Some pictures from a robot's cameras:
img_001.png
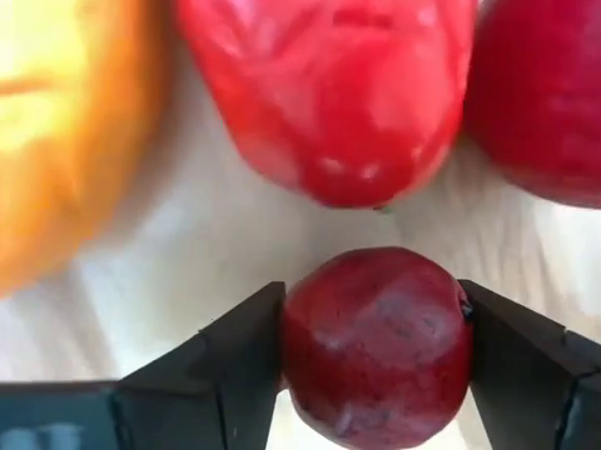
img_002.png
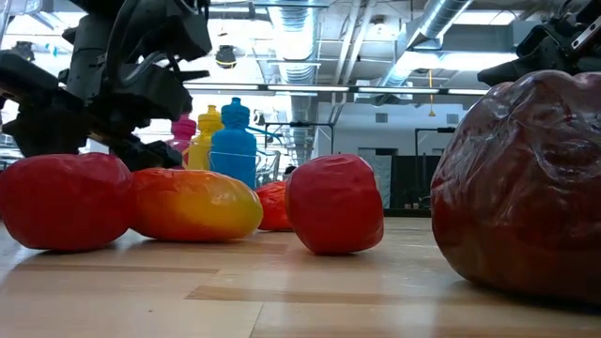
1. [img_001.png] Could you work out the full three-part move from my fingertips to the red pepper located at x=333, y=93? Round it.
left: 0 in, up: 2 in, back: 1 in
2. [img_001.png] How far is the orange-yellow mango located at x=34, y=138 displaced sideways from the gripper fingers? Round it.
left: 2 in
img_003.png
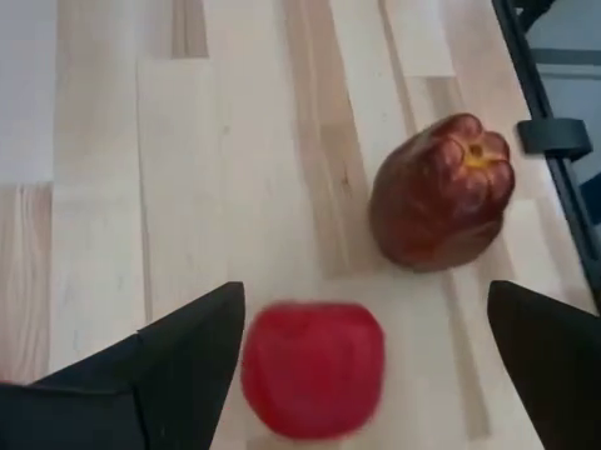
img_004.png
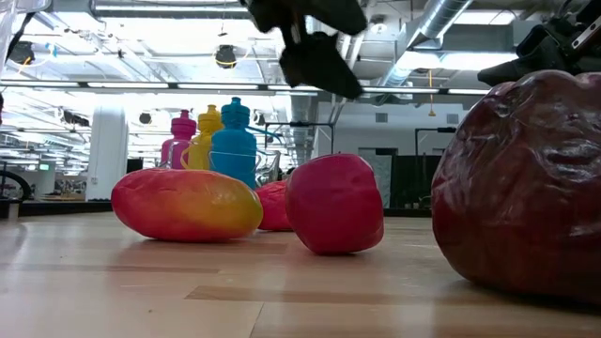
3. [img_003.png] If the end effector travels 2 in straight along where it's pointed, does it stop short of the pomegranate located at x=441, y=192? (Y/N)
Y
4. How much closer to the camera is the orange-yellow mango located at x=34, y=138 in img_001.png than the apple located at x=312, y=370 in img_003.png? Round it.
4 in
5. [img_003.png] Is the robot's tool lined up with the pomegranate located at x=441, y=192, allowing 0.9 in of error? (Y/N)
N
